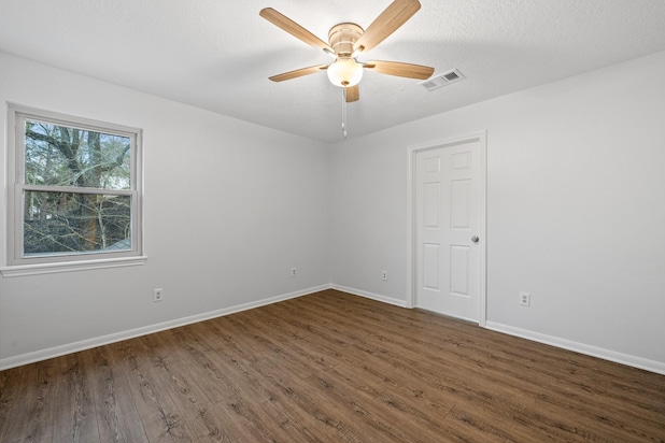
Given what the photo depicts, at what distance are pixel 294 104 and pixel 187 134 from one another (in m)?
1.27

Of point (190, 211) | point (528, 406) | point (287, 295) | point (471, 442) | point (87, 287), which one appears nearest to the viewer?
point (471, 442)

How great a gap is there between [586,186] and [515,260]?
2.94 ft

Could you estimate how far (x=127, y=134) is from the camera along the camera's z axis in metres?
2.93

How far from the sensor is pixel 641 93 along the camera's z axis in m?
2.20

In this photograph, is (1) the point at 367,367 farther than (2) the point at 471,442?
Yes

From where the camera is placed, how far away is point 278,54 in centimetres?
220

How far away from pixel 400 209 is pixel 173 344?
3.02 m

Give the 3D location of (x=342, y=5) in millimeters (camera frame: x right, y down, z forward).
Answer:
(62, -1296, 1692)

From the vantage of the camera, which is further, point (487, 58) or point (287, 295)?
point (287, 295)

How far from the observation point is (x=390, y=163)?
157 inches

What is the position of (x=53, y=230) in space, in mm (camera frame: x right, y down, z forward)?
(-2485, 81, 2562)

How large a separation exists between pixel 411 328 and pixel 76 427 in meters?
2.73

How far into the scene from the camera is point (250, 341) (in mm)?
2795

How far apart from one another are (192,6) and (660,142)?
3472mm

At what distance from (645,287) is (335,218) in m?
3.56

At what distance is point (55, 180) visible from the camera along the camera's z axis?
255cm

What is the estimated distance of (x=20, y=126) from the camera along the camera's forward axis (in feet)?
7.87

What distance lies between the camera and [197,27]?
6.25 feet

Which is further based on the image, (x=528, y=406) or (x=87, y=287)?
(x=87, y=287)

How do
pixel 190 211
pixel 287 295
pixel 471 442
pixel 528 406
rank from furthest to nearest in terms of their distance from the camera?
1. pixel 287 295
2. pixel 190 211
3. pixel 528 406
4. pixel 471 442

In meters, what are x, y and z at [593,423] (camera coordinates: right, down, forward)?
(1.53, 1.18, 1.64)

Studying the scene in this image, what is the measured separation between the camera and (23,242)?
241cm
